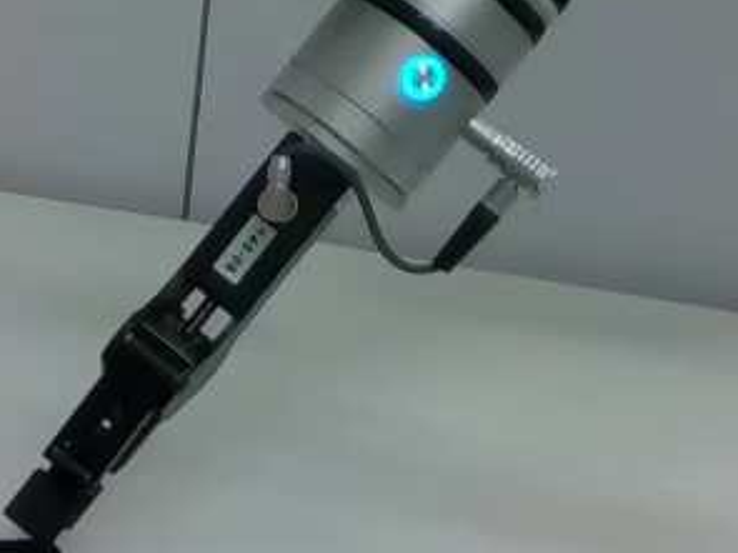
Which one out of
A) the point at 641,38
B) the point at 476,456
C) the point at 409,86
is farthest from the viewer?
the point at 641,38

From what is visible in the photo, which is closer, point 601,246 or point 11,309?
point 11,309

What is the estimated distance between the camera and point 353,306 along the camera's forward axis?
74.7 centimetres

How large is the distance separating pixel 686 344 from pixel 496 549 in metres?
0.259

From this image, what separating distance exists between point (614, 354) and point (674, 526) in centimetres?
16.9

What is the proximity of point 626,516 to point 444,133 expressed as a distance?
0.194m

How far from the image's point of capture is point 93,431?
0.462 meters

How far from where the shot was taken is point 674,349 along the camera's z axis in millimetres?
755

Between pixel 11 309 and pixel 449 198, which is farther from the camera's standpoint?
pixel 449 198

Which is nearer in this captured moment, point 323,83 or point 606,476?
point 323,83

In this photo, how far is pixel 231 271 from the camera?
455 mm

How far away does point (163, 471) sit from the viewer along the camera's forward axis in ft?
1.821

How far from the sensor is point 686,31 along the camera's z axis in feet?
2.621

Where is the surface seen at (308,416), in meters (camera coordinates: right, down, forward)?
(-0.024, 0.057, 0.619)

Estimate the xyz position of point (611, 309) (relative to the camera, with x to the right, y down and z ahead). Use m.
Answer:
(0.122, 0.017, 0.801)

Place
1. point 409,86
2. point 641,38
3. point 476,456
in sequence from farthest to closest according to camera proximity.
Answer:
1. point 641,38
2. point 476,456
3. point 409,86

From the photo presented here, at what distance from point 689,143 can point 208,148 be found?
253mm

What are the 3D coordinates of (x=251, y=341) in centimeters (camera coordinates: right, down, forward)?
(-5.3, 3.0, 68.7)

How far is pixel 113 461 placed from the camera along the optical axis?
18.47 inches

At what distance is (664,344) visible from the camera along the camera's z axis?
2.495ft

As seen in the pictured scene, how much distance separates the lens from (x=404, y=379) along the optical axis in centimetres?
67.1

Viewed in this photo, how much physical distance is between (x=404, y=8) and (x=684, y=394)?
31.3 centimetres

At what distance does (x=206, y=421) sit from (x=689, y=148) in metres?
0.338
